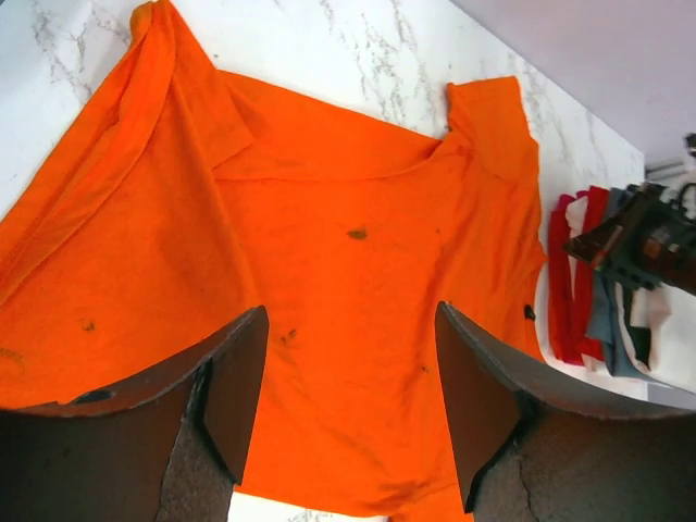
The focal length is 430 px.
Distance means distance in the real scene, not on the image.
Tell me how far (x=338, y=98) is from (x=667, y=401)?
76.1 cm

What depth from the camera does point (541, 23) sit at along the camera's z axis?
552mm

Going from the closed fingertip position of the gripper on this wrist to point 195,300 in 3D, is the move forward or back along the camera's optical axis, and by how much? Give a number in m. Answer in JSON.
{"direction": "forward", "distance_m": 0.173}

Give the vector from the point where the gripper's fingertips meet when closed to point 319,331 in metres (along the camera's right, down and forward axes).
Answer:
(-0.029, 0.042, 0.229)

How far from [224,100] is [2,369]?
240mm

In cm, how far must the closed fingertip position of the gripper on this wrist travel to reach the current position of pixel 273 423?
23.5

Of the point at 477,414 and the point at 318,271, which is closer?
the point at 477,414

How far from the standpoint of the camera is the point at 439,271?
1.518 feet

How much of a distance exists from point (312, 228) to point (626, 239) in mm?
298

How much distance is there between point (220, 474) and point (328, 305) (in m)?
0.289

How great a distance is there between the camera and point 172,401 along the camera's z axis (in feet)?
0.237

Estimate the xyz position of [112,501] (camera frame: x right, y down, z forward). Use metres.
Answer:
(-0.034, 0.034, 0.060)

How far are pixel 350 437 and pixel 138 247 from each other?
0.787 ft

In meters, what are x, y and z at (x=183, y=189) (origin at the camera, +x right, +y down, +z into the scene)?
(-0.130, -0.055, 0.322)

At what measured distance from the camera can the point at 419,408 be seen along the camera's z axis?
0.428 metres

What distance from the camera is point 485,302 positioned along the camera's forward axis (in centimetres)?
50.0

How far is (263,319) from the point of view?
0.143m

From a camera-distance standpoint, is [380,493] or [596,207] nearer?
[380,493]

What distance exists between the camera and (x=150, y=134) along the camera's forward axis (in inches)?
12.18

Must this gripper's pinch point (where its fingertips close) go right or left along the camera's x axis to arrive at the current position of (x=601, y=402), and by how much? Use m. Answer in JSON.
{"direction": "right", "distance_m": 0.041}

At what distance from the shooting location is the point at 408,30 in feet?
1.596

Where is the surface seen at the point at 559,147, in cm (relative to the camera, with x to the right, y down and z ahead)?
(31.0, -17.4, 63.8)

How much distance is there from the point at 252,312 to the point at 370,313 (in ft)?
0.927

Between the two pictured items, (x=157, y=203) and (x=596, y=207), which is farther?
(x=596, y=207)

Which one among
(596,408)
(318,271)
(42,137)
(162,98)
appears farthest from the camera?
(318,271)

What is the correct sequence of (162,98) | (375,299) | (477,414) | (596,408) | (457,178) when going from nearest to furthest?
(596,408), (477,414), (162,98), (375,299), (457,178)

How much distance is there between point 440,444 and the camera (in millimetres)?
441
